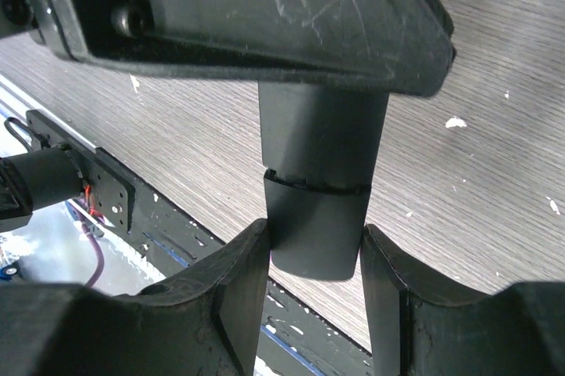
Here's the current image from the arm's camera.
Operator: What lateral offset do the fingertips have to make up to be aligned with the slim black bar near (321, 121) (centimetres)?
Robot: 0.3 to the right
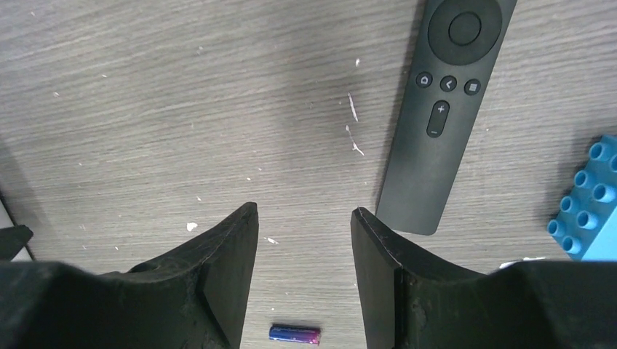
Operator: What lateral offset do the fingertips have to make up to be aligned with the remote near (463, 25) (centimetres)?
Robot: 7.5 to the right
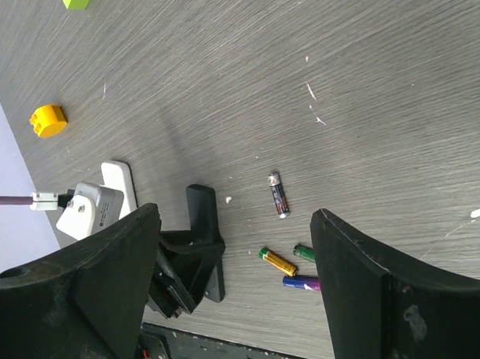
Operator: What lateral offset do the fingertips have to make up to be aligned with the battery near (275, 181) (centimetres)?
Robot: 3.4 to the right
